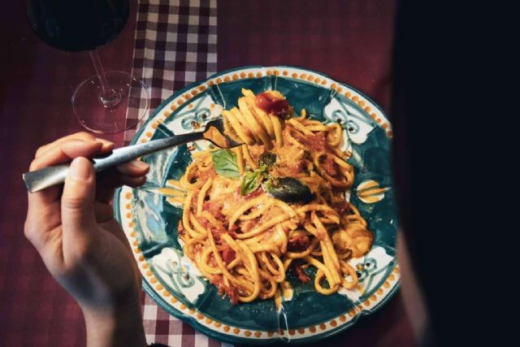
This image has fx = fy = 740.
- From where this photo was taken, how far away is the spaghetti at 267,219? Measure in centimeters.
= 68.7
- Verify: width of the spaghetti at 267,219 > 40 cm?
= no
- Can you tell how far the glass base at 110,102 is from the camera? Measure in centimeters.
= 78.6
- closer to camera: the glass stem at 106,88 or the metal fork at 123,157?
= metal fork
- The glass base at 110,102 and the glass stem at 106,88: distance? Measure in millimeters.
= 16
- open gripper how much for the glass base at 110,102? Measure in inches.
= 3.2
